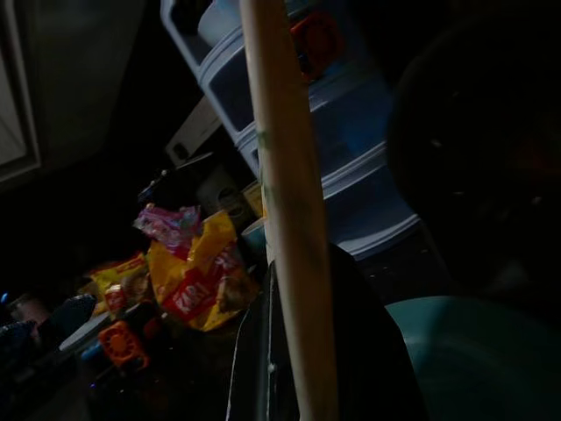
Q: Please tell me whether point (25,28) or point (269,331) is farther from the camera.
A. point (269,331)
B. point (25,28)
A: B.
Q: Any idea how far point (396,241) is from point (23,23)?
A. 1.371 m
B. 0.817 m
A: B.
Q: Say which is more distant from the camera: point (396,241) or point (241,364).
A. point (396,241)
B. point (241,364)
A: A.
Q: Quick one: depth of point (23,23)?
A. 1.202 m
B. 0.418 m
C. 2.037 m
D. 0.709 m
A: D.
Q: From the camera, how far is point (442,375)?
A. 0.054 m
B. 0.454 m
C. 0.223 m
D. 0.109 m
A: C.
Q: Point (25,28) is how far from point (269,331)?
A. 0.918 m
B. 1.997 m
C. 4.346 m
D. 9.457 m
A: A.
